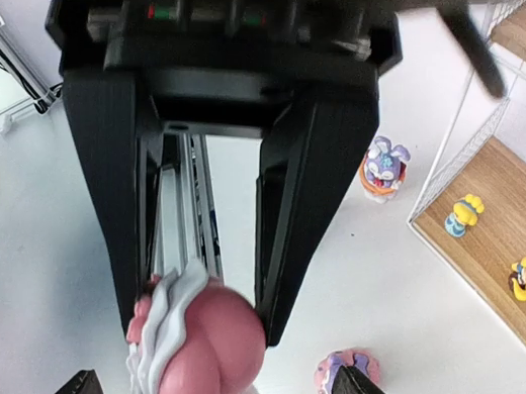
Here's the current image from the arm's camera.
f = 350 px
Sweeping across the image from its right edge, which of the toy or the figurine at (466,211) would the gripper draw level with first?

the figurine

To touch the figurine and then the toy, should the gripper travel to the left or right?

left

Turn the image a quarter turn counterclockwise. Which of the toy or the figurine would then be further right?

the toy

